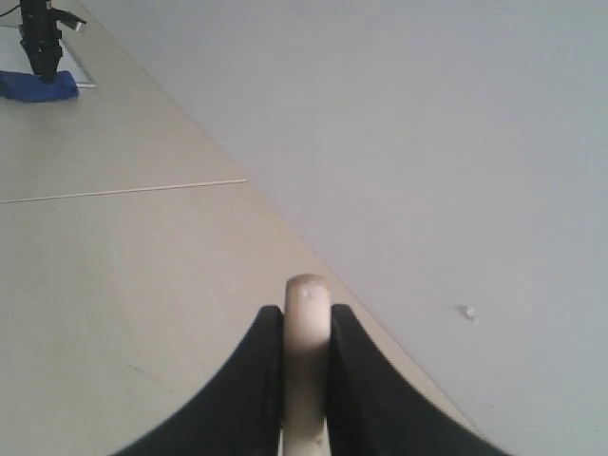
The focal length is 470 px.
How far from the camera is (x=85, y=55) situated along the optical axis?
4.240ft

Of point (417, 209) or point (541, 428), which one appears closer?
point (541, 428)

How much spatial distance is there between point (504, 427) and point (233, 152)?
0.704 meters

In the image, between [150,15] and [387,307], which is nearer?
[387,307]

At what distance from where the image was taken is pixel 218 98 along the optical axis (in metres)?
1.028

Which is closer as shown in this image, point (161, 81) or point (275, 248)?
point (275, 248)

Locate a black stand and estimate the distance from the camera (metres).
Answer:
[39,38], 0.900 metres

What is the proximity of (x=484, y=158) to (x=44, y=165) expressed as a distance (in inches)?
28.10

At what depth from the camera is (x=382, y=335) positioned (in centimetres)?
69.8

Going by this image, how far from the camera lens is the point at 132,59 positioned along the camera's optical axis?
1371mm

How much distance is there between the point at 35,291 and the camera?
0.593 metres

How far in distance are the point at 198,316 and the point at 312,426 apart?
0.560 metres

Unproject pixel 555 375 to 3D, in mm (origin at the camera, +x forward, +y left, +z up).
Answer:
(511, -274, -180)

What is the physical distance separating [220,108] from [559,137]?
71.7 cm

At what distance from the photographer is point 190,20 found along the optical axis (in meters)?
1.087

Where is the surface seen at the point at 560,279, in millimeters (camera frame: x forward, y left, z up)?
(495, -270, -74)

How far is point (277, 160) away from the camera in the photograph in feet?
2.876

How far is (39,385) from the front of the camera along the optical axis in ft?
1.627
